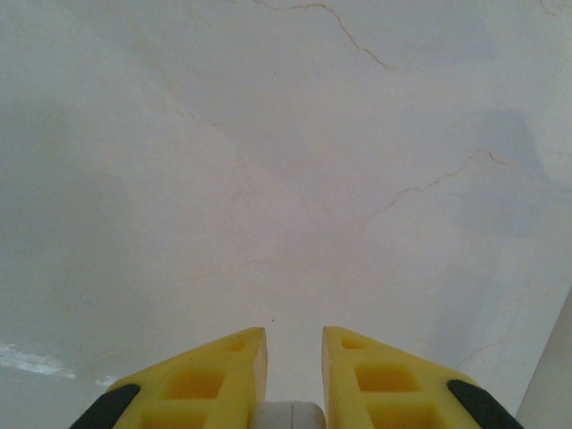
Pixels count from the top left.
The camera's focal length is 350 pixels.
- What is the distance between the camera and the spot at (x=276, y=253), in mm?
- About 235 millimeters.
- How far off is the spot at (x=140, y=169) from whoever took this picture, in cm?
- About 17.5 centimeters.
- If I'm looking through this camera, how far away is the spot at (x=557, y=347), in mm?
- About 665 millimeters.
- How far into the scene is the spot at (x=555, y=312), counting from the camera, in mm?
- About 613 millimeters.
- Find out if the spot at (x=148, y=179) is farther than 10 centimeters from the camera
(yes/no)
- Yes.
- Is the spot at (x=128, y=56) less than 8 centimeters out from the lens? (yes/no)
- No.
